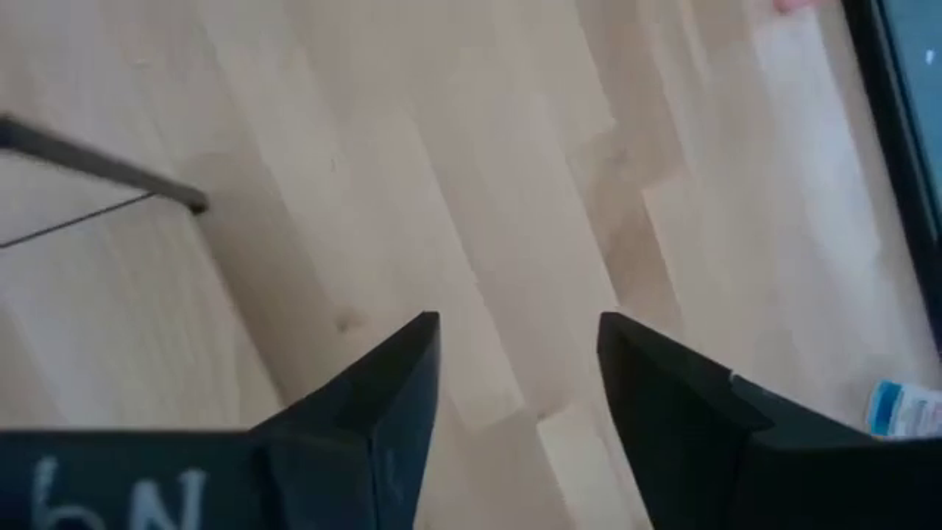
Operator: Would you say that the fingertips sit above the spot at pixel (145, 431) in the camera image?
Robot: yes
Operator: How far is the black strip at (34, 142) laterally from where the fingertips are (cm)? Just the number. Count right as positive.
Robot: -12.1
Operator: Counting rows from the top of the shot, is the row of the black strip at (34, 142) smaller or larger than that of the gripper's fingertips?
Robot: smaller
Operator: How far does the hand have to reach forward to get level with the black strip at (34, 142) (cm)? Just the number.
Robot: 2.7
